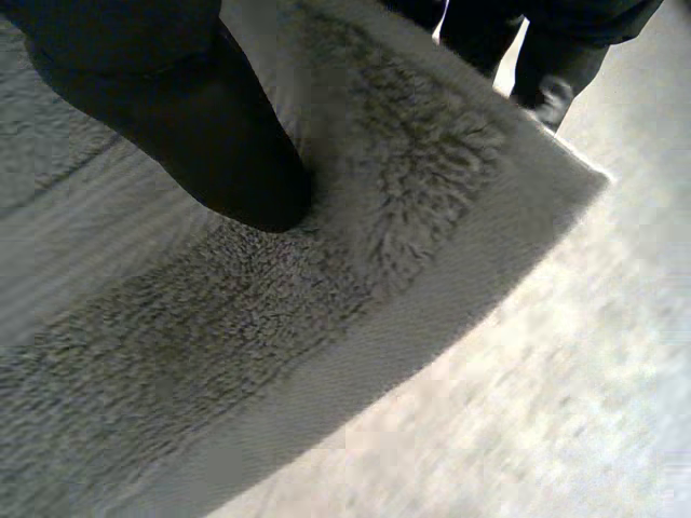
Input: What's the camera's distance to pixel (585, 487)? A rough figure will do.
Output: Approximately 64 centimeters.
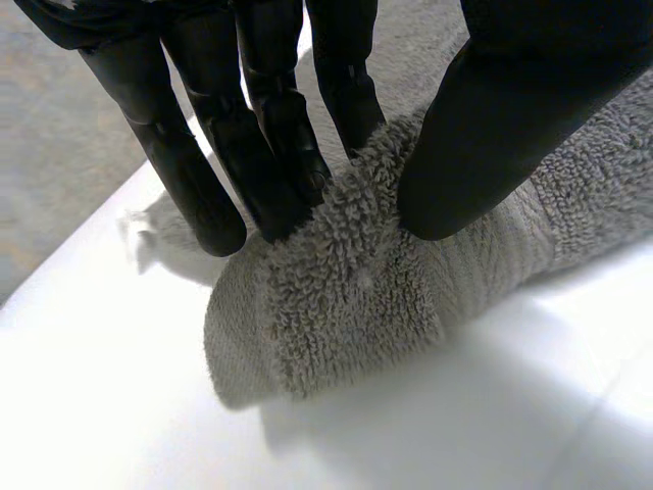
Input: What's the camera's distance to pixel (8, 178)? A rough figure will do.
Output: Approximately 45 centimeters.
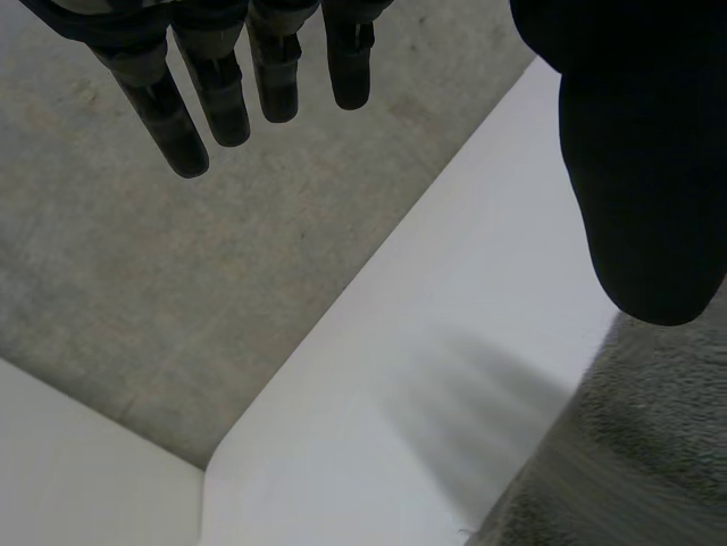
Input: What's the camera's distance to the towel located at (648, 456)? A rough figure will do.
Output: Approximately 20 centimeters.
